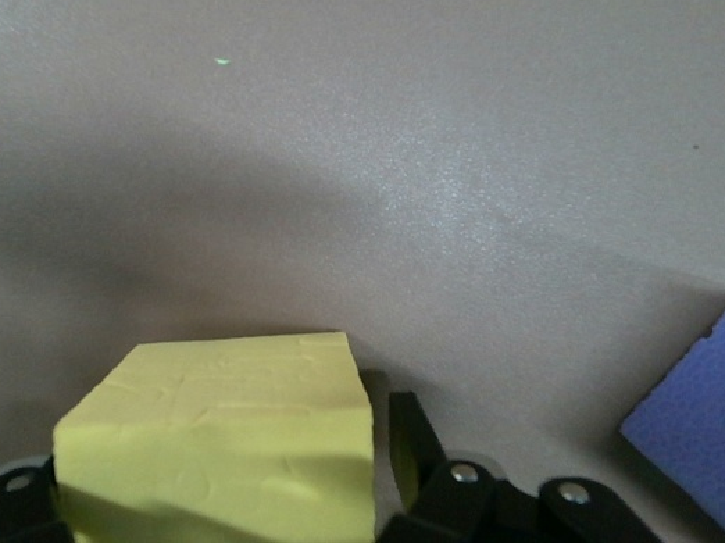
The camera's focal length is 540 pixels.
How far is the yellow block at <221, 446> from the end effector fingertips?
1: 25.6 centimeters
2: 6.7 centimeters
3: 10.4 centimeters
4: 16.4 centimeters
2

